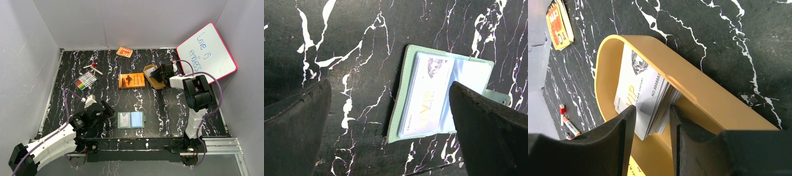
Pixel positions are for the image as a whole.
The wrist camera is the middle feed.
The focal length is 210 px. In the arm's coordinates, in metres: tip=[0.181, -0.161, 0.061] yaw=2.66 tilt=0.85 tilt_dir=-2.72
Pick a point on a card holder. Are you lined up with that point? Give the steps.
Card holder: pixel (441, 89)
Where the gripper would land if lowered straight down: (358, 69)
Error right in the image: about 0.098 m
Error up in the image: about -0.039 m
Image right, in the arm's axes = (cos(yaw), sin(yaw)) = (cos(2.66), sin(2.66)) = (-0.886, 0.463)
Image up, in the arm's axes = (-sin(yaw), cos(yaw)) = (-0.463, -0.886)
Move = error right * image right + error up * image up = 0.098 * (-0.886, 0.463) + (-0.039) * (-0.463, -0.886) = (-0.069, 0.080) m
New position = tip + move = (0.181, -0.161) + (-0.069, 0.080) = (0.112, -0.081) m
Distance to move = sqrt((-0.069)^2 + 0.080^2) = 0.106 m
Lined up (within 0.02 m)? 0.106 >= 0.02, so no
